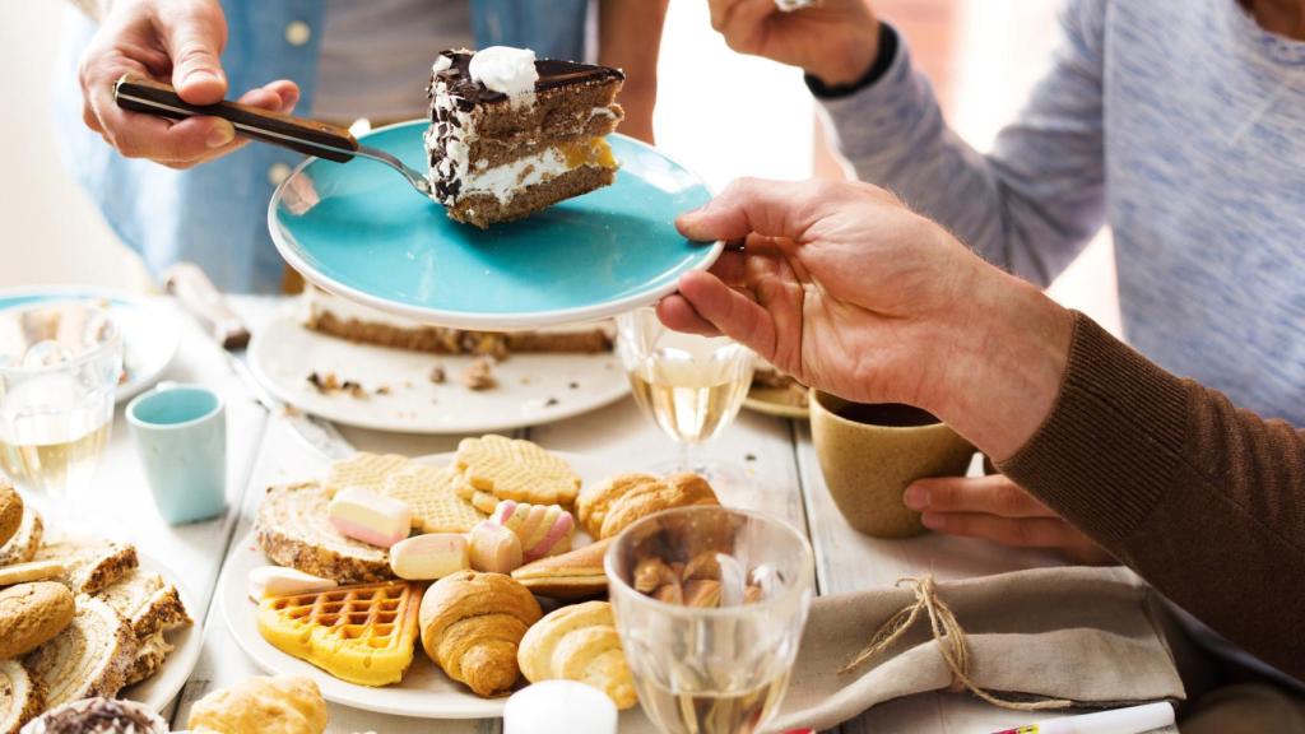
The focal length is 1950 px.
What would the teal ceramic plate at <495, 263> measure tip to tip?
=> 0.223 m
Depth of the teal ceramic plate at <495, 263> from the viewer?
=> 0.964 m
